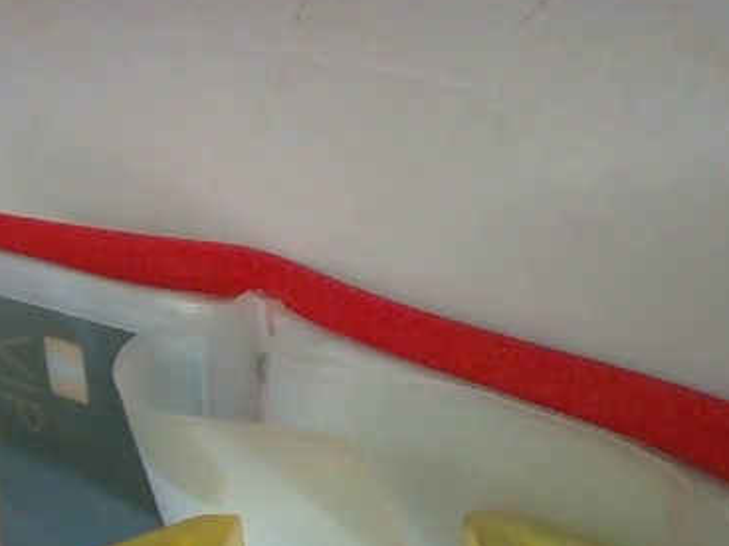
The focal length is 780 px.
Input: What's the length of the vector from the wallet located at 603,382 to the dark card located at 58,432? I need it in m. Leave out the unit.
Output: 0.090
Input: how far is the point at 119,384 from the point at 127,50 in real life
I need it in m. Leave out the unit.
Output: 0.055
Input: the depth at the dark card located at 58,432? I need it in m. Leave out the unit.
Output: 0.129
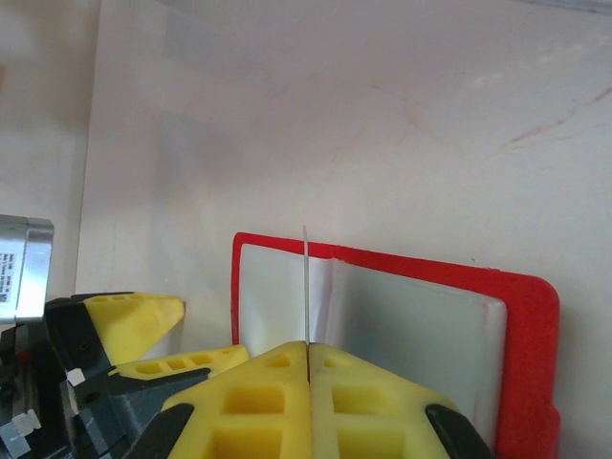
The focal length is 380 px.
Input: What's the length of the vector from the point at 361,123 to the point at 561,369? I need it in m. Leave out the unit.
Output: 0.109
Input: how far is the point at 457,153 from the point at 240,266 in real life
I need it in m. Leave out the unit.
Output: 0.133
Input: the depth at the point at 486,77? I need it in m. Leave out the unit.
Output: 0.119
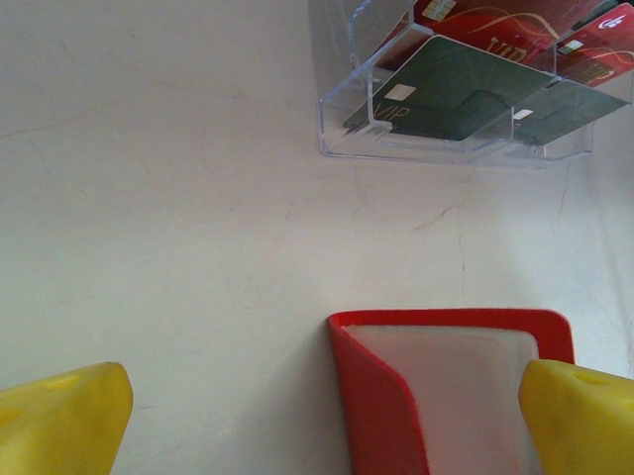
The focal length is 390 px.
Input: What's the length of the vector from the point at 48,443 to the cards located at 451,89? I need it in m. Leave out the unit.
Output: 0.170
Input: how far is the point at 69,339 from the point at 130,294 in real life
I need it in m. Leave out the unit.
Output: 0.020
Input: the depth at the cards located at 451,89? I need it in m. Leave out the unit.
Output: 0.161
